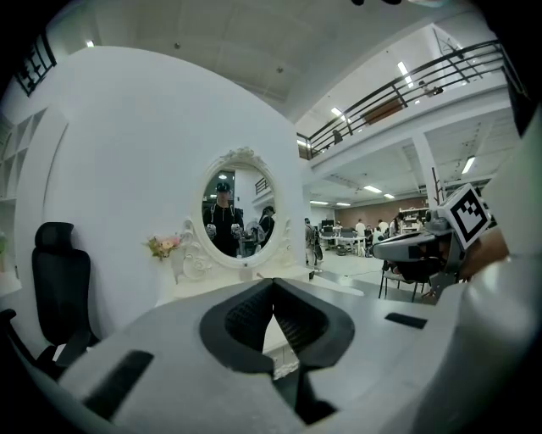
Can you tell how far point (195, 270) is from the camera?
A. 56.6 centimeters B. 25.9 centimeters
A. 56.6 centimeters
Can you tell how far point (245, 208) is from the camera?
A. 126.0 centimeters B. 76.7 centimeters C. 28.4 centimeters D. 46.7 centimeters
B. 76.7 centimeters
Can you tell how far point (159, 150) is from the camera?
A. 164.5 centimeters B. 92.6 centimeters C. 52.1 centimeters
C. 52.1 centimeters
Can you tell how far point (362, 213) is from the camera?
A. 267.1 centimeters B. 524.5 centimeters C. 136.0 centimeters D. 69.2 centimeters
B. 524.5 centimeters
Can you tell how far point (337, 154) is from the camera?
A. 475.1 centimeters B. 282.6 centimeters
B. 282.6 centimeters
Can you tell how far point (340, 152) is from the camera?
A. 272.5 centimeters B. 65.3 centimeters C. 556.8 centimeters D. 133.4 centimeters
A. 272.5 centimeters
